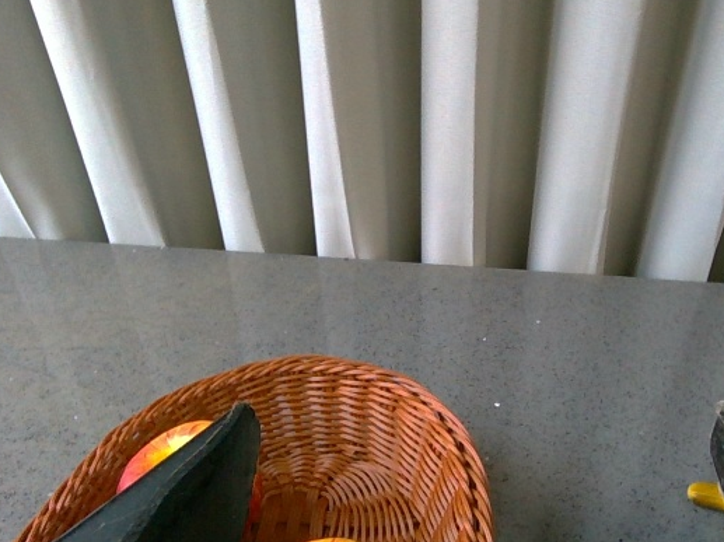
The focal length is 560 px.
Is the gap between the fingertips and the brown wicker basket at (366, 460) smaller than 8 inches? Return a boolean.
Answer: False
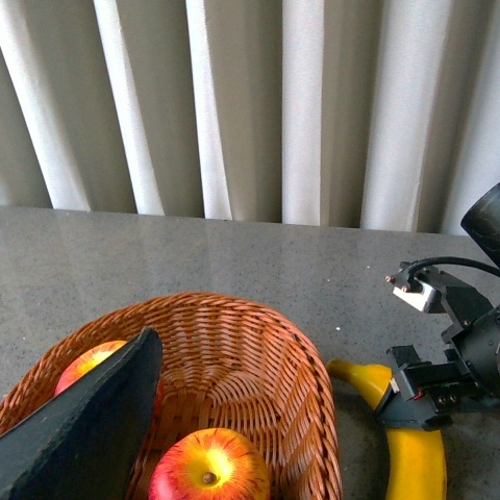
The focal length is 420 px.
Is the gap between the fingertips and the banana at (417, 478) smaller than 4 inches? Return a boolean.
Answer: False
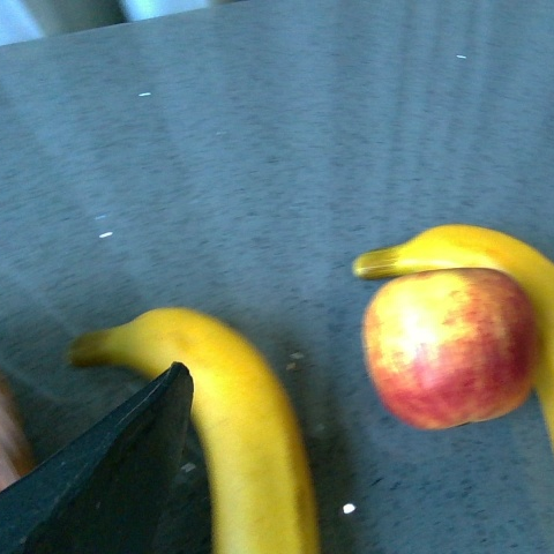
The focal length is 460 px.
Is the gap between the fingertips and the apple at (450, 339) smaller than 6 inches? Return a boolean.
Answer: True
